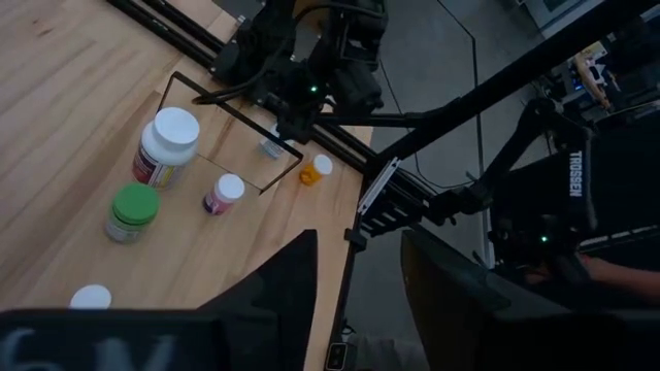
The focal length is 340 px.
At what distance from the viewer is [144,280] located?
0.448 metres

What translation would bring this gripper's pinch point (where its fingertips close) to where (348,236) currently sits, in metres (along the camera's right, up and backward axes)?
(0.024, -0.084, -0.618)

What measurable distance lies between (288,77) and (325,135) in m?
0.276

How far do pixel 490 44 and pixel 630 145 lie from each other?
348.7cm

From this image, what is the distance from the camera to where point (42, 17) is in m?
0.529

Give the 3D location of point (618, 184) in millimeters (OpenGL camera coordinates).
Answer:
(1808, 25, -2086)

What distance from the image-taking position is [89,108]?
20.35 inches

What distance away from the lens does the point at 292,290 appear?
6.6 cm

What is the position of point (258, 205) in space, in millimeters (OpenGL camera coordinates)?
(-139, -32, -631)

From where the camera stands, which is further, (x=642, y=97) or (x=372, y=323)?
(x=642, y=97)

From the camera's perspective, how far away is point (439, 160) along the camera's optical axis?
2.951 meters

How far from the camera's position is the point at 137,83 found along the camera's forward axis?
58.1 cm

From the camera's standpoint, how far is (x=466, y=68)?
4201mm

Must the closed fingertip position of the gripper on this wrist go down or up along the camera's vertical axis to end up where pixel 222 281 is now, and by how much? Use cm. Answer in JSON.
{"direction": "down", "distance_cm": 13.1}

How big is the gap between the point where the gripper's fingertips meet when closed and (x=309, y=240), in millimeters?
24

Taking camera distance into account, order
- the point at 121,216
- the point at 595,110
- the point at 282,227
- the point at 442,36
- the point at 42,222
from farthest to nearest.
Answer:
the point at 595,110, the point at 442,36, the point at 282,227, the point at 42,222, the point at 121,216

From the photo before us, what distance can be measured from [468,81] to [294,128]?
13.540 ft

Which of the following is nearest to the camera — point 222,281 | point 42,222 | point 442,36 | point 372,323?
point 42,222

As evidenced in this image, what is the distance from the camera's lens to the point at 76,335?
0.109 ft

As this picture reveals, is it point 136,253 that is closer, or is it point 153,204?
point 153,204

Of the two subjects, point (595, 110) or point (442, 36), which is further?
point (595, 110)

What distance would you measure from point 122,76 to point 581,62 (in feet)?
19.321

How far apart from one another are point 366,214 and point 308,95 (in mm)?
474

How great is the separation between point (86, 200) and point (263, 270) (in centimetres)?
51.4

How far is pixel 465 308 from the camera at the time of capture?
66 millimetres

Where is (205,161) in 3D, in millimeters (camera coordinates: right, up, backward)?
(-211, 46, -557)

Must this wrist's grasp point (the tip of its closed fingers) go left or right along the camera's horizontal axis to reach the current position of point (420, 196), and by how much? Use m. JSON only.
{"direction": "right", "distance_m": 0.235}
